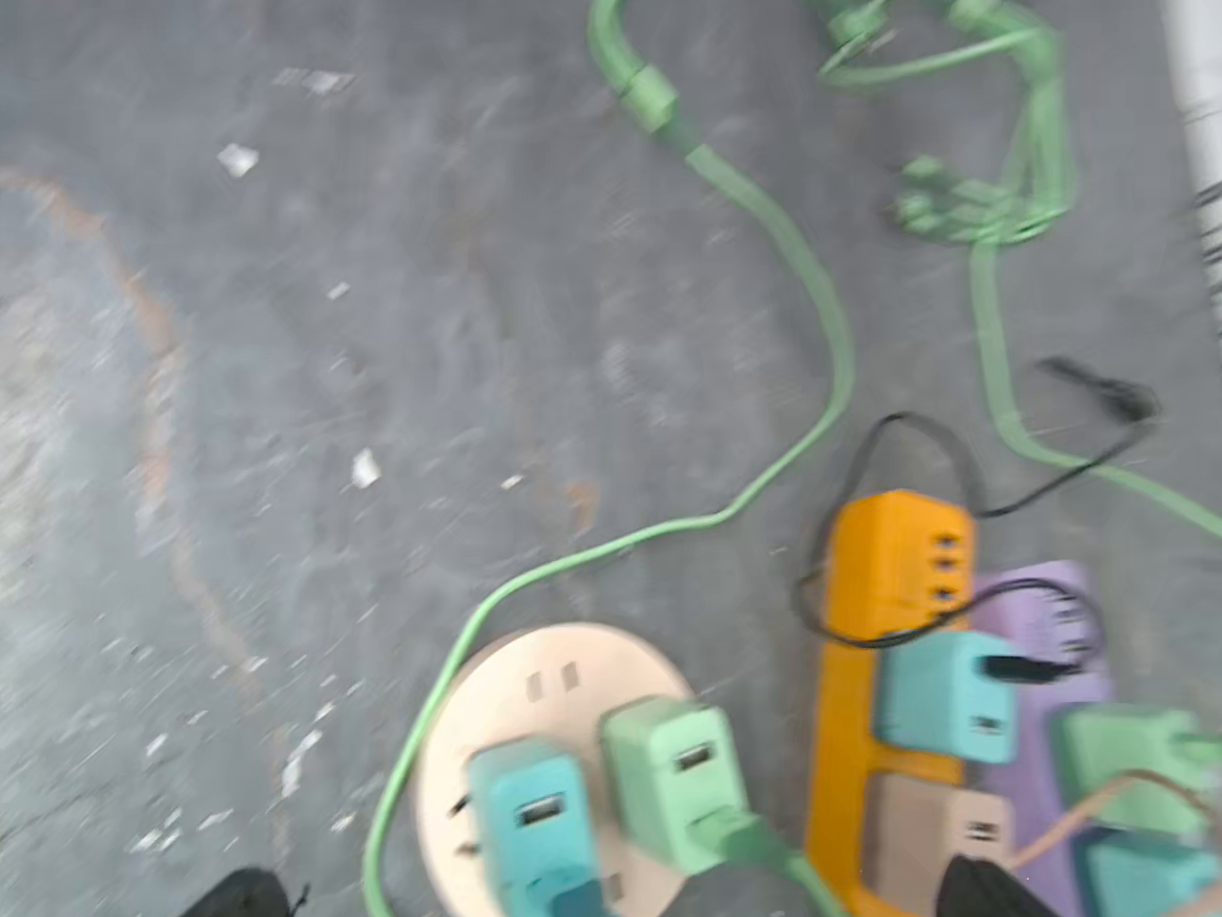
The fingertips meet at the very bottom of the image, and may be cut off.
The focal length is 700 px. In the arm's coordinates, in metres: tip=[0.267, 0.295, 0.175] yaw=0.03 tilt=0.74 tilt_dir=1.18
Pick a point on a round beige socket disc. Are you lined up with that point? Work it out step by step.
Round beige socket disc: pixel (546, 681)
Where the gripper would land if lowered straight down: (450, 750)
Error right in the picture ≈ 0.032 m
Error up in the picture ≈ 0.019 m
Picture right, in the arm's axes = (cos(yaw), sin(yaw)) = (cos(0.03), sin(0.03)) = (1.000, 0.030)
Picture up, in the arm's axes = (-sin(yaw), cos(yaw)) = (-0.030, 1.000)
Move = error right × picture right + error up × picture up = 0.032 × (1.000, 0.030) + 0.019 × (-0.030, 1.000) = (0.031, 0.020) m
Target = tip + move = (0.267, 0.295) + (0.031, 0.020) = (0.298, 0.315) m
Length of the move = √(0.031² + 0.020²) = 0.037 m
Lined up (within 0.02 m)? 0.037 ≥ 0.02, so no
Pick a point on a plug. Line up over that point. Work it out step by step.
Plug: pixel (526, 781)
Where the gripper would land if lowered straight down: (450, 750)
Error right in the picture ≈ 0.014 m
Error up in the picture ≈ -0.002 m
Picture right, in the arm's axes = (cos(yaw), sin(yaw)) = (cos(0.03), sin(0.03)) = (1.000, 0.030)
Picture up, in the arm's axes = (-sin(yaw), cos(yaw)) = (-0.030, 1.000)
Move = error right × picture right + error up × picture up = 0.014 × (1.000, 0.030) + (-0.002) × (-0.030, 1.000) = (0.014, -0.002) m
Target = tip + move = (0.267, 0.295) + (0.014, -0.002) = (0.281, 0.293) m
Length of the move = √(0.014² + (-0.002)²) = 0.014 m
Already lined up (within 0.02 m)? 0.014 < 0.02, so yes
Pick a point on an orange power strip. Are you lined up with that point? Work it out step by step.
Orange power strip: pixel (901, 551)
Where the gripper would land if lowered straight down: (450, 750)
Error right in the picture ≈ 0.185 m
Error up in the picture ≈ 0.065 m
Picture right, in the arm's axes = (cos(yaw), sin(yaw)) = (cos(0.03), sin(0.03)) = (1.000, 0.030)
Picture up, in the arm's axes = (-sin(yaw), cos(yaw)) = (-0.030, 1.000)
Move = error right × picture right + error up × picture up = 0.185 × (1.000, 0.030) + 0.065 × (-0.030, 1.000) = (0.183, 0.071) m
Target = tip + move = (0.267, 0.295) + (0.183, 0.071) = (0.450, 0.366) m
Length of the move = √(0.183² + 0.071²) = 0.196 m
Lined up (within 0.02 m)? 0.196 ≥ 0.02, so no
